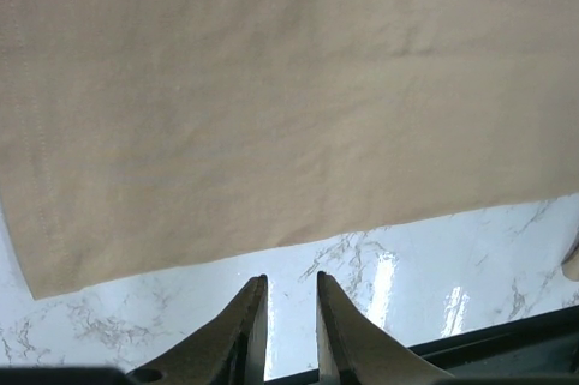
- Moving forward 0.2 meters along where it's aimed, does the hand stay short of the tan cloth at (194, 98)? Return a boolean.
- False
- If the gripper were to line up with the tan cloth at (194, 98), would it shift left or right?
- Left.
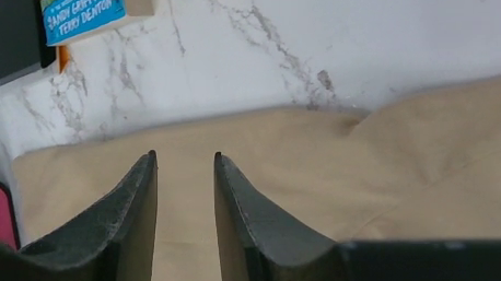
- Moving forward 0.02 meters along where it's aimed, does the hand stay short of the tan cloth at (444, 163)? Return a boolean.
- True
- If the gripper were to line up with the tan cloth, would it shift left or right?
- Right.
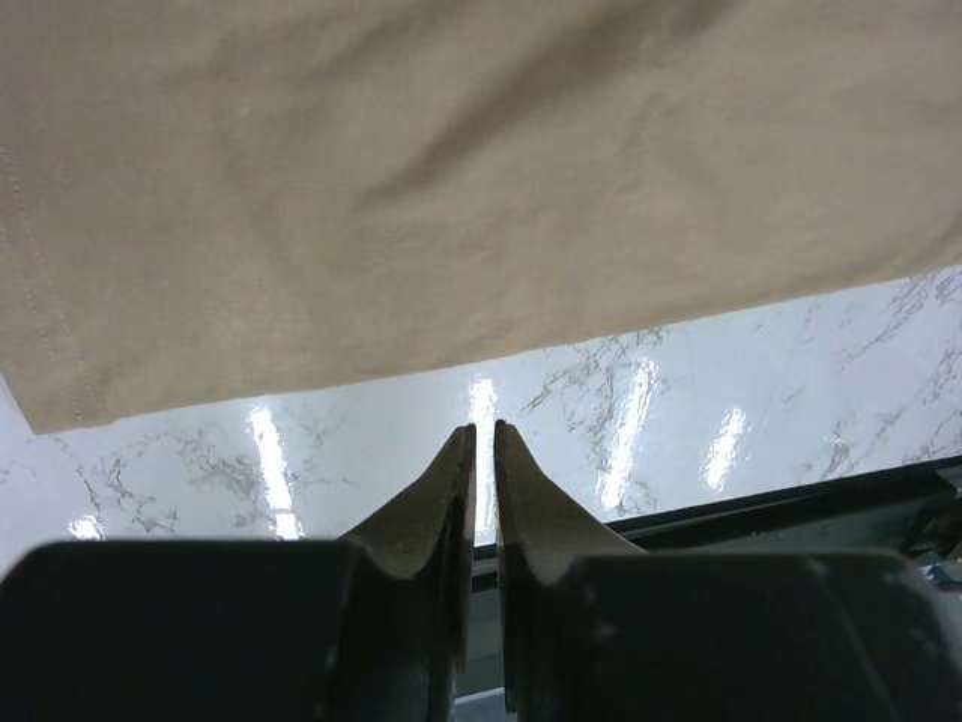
- Moving forward 0.06 meters along where it's aimed, does the hand stay short of the tan cloth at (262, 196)? Return a boolean.
- True
- If the gripper were to line up with the tan cloth, would it shift left or right?
- Left.
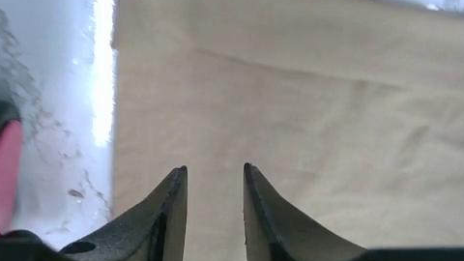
- Moving forward 0.2 meters along where it's aimed, does the hand stay short of the cloth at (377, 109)? Return a boolean.
- False
- If the gripper were to line up with the cloth, would it shift left or right?
- Right.
